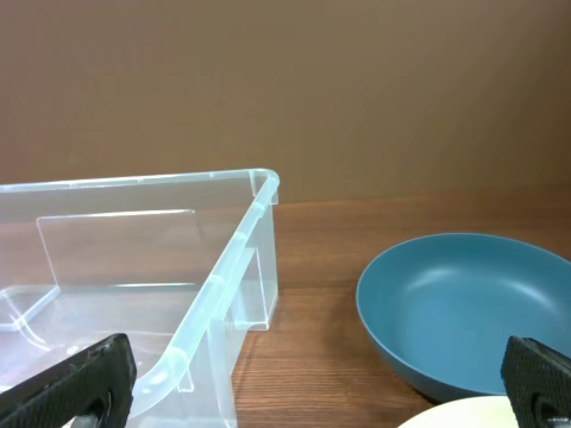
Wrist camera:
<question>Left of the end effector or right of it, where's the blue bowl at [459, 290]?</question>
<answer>right</answer>
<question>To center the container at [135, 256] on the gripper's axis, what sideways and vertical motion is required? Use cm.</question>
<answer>The in-plane displacement from the gripper axis to the container at [135, 256] amounts to 22.0cm to the left and 15.3cm down.</answer>
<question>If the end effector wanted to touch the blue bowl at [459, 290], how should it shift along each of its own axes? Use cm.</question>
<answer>Shift 13.2cm to the right, 16.4cm down and 25.3cm forward.</answer>
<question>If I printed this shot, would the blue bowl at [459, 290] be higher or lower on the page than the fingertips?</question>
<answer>In the shot, the blue bowl at [459, 290] appears higher than the fingertips.</answer>
